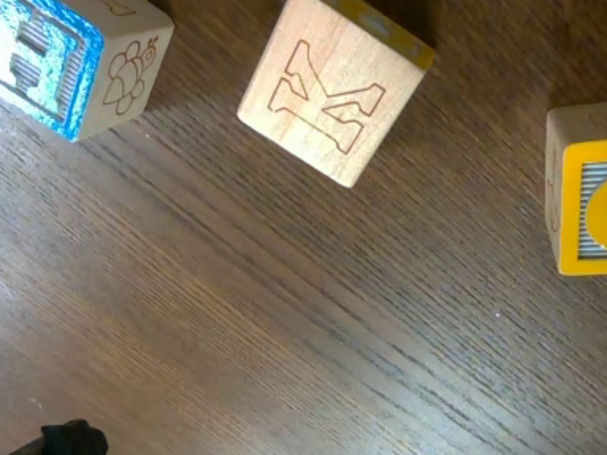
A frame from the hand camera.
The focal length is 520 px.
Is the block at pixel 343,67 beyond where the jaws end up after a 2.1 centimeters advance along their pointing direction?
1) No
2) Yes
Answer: 2) Yes
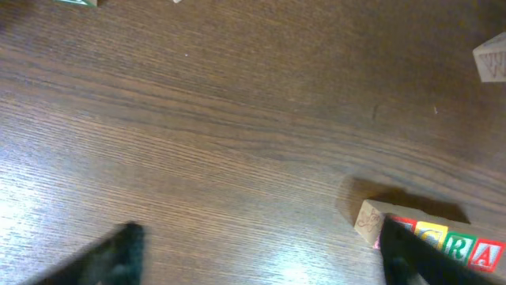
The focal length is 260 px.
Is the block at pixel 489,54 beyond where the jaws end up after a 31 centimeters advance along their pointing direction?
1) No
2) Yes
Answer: 1) No
